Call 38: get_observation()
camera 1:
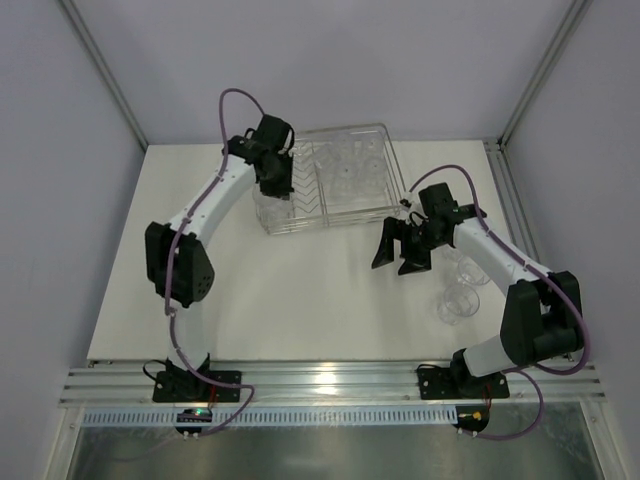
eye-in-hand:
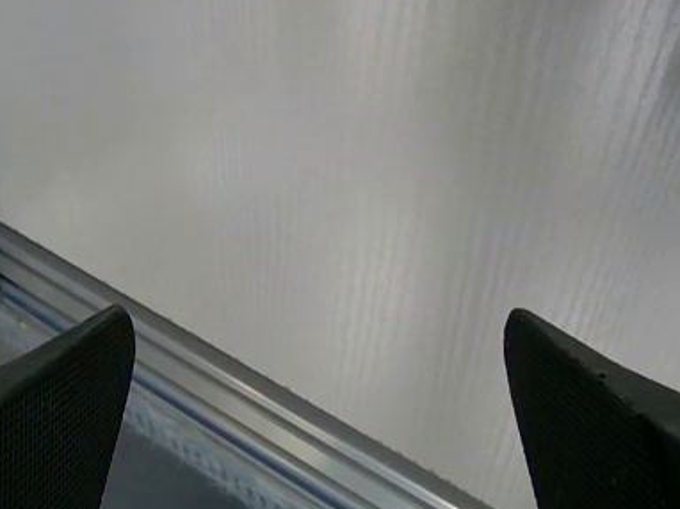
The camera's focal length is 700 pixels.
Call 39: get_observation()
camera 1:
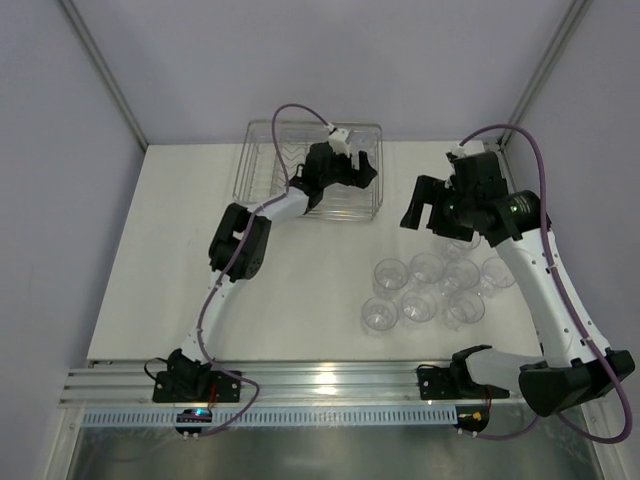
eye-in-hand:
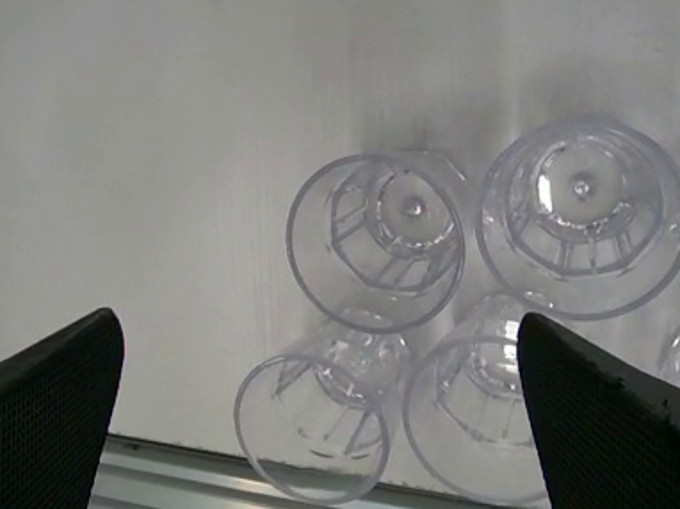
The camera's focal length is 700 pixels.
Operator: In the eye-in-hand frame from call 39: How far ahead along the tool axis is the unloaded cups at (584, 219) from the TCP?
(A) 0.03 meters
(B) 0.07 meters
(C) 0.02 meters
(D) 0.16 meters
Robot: D
